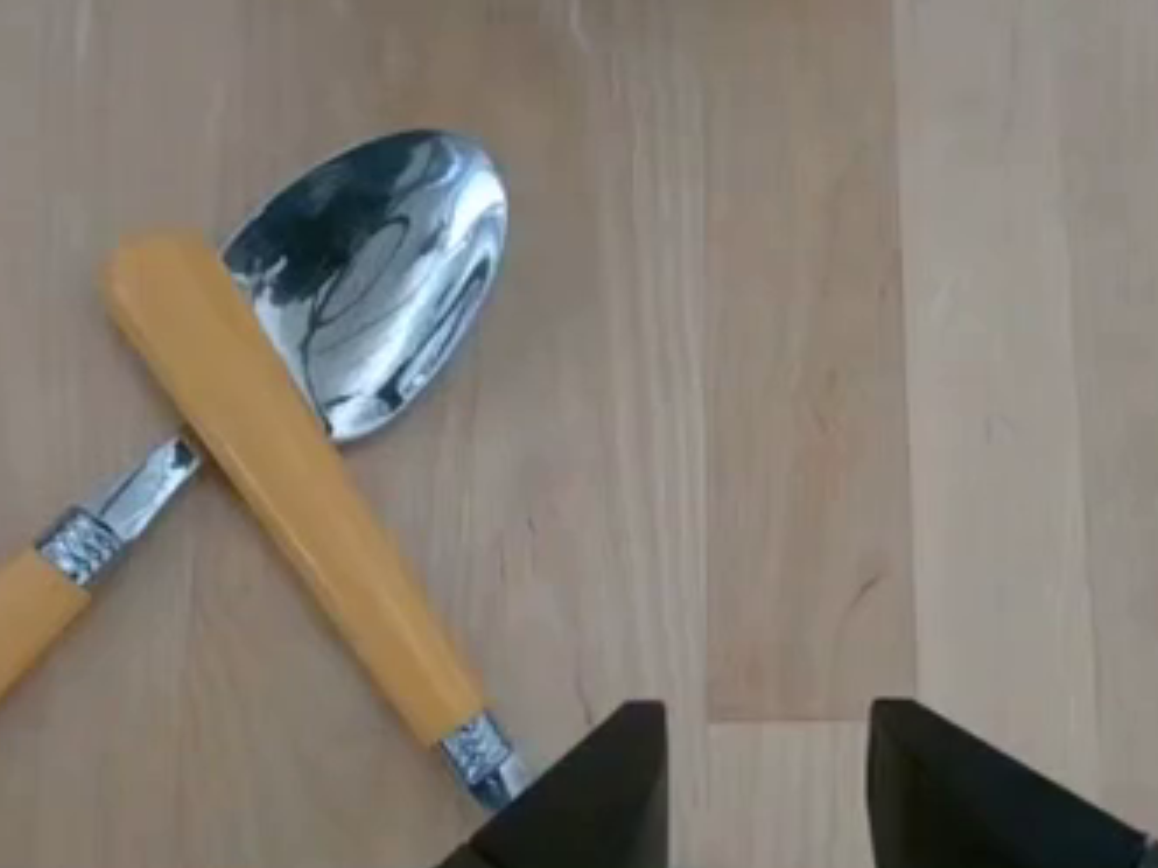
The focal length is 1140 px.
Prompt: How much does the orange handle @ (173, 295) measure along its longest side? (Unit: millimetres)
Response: 95 mm

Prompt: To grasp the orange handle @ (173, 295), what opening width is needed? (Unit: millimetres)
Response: 16 mm

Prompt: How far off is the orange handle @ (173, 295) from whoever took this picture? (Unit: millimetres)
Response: 183 mm

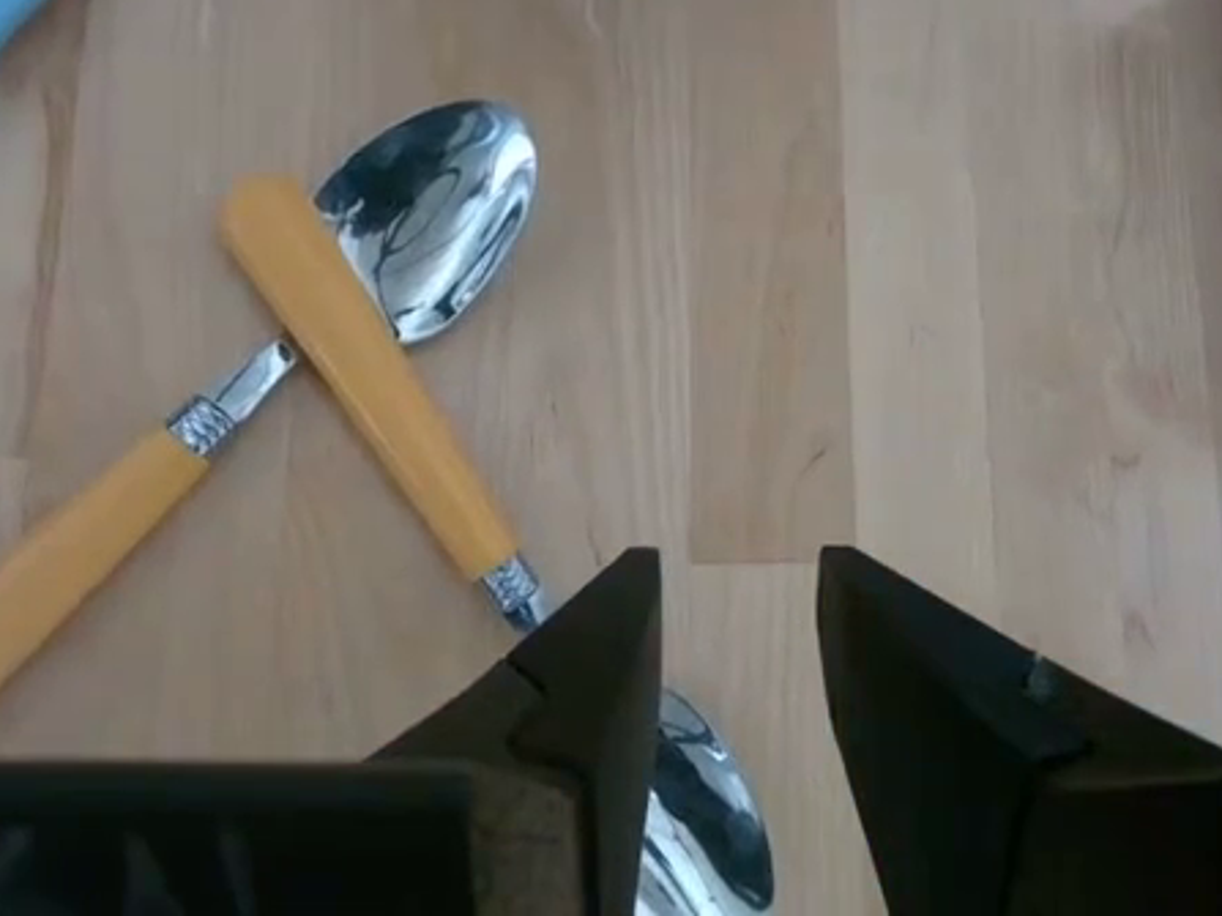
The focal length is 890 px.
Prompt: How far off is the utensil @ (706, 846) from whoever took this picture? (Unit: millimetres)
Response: 185 mm

